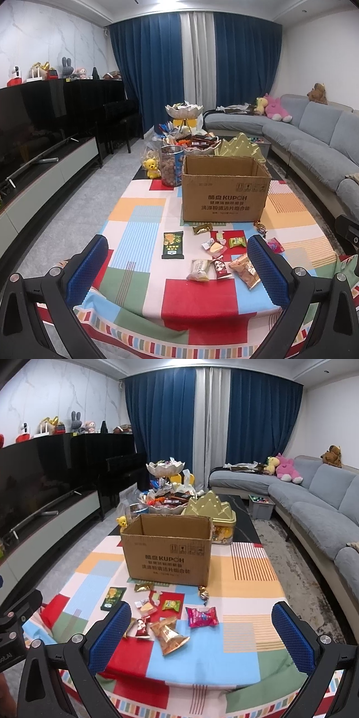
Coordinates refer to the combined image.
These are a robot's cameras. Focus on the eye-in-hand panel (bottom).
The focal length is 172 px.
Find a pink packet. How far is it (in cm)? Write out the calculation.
Location: (202, 616)
Opposite edges: (187, 618), (216, 615)
Span in the image = √((216 - 187)² + (618 - 615)²) = 29 px
Actual span ≈ 6.4 cm
Distance from the camera = focal length · actual span / span in the image = 172 · 6.4 / 29 = 38.0 cm
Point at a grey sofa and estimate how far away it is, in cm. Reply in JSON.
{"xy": [338, 515], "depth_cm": 105.4}
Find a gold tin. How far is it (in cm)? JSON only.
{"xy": [213, 511], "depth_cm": 59.8}
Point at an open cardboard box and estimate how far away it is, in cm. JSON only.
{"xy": [168, 561], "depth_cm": 42.4}
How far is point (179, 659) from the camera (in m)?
0.293
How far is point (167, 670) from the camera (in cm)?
27.0
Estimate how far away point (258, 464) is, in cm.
211.6
